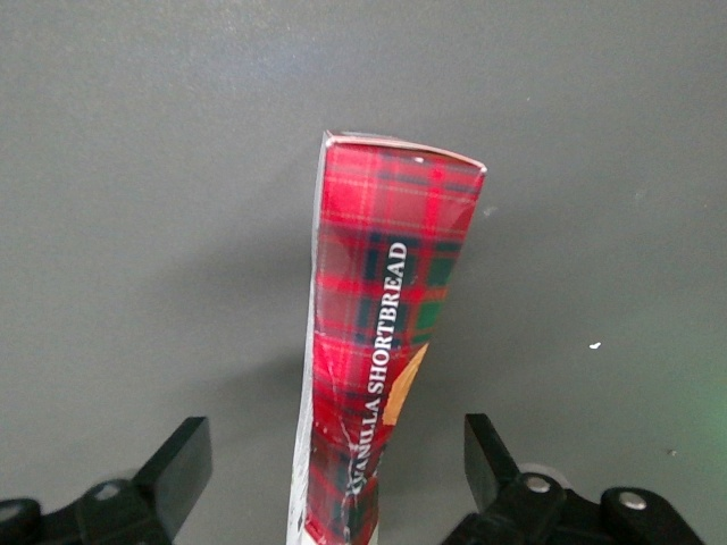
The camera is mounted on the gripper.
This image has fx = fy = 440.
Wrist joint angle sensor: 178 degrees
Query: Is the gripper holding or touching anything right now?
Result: No, its jaws are open and don't appear to be touching anything.
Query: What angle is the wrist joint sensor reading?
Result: 178 degrees
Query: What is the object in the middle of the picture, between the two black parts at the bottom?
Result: It is a box of vanilla shortbread.
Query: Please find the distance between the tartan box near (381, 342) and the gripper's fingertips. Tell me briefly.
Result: 5.5 cm, roughly.
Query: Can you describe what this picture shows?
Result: A red tartan package with white lettering is on a plain grey surface, with two black gripper jaws at the bottom of the view.
